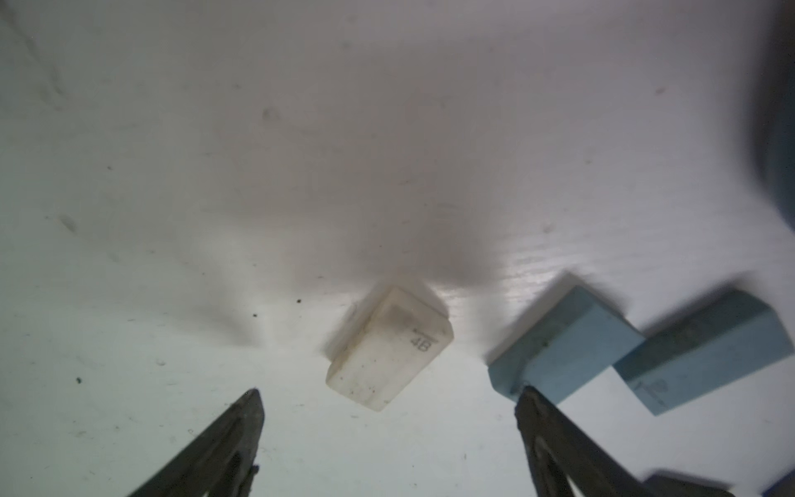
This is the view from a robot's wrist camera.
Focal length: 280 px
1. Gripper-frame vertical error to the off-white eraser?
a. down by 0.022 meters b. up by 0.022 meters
b
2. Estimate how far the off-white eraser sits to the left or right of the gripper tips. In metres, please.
right by 0.004 meters
